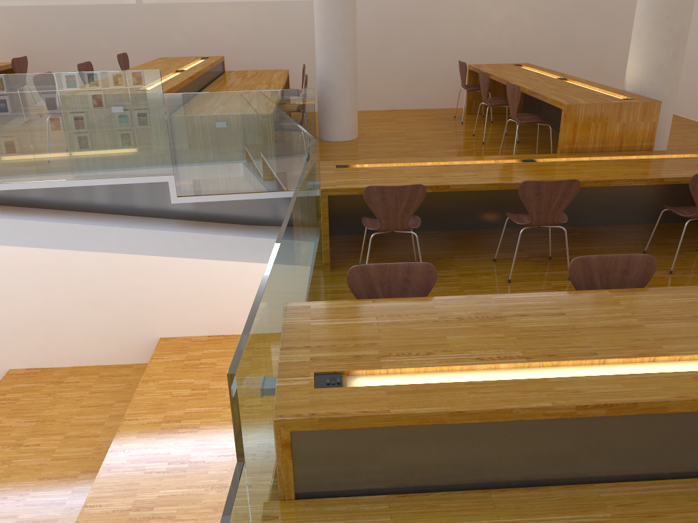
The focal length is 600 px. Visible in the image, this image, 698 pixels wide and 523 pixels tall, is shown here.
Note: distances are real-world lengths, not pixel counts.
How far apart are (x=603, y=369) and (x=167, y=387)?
23.2 feet

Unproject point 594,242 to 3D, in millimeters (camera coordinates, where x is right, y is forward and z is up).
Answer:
(1879, 4636, 144)

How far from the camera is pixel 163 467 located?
6.74 meters

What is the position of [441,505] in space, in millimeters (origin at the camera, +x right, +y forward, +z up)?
(287, 1877, -759)

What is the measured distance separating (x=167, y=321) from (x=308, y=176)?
608 cm

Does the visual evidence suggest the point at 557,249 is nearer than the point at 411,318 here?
No

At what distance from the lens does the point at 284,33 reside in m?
7.73

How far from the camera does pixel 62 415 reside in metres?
8.35

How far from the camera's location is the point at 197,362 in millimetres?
8699

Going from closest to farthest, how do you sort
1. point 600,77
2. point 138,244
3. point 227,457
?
1. point 138,244
2. point 227,457
3. point 600,77

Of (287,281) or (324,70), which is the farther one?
(324,70)

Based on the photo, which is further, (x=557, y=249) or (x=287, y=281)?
(x=557, y=249)

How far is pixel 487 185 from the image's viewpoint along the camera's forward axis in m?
4.04

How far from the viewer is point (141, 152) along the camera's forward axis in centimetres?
449

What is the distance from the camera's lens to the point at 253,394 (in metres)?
1.98

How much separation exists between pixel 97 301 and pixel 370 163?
6.12 meters

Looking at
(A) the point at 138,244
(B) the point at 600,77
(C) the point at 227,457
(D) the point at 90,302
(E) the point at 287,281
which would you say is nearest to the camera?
(E) the point at 287,281

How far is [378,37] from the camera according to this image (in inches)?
307

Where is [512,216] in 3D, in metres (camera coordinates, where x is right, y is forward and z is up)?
(1.11, 4.08, 0.31)

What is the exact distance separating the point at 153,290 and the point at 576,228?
636 cm

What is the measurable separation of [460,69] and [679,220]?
10.6 ft

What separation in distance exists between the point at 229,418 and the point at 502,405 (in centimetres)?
620

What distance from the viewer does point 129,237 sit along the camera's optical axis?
4.69 metres
